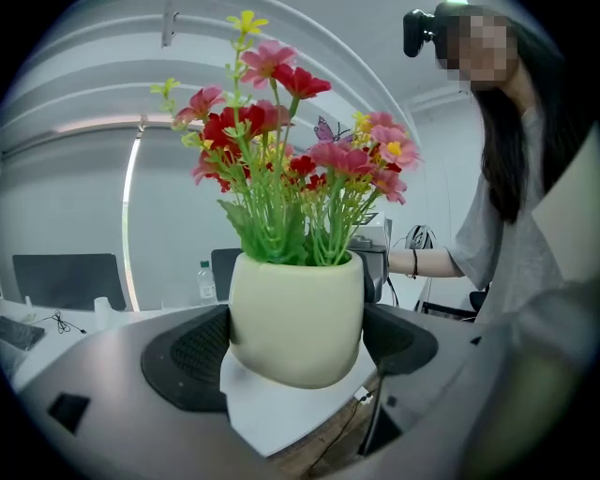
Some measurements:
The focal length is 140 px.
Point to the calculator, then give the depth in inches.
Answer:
Calculator not found.
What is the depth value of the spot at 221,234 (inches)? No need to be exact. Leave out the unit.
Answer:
31
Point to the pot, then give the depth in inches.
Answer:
295,320, 2 in
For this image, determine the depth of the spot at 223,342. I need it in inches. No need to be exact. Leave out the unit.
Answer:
3
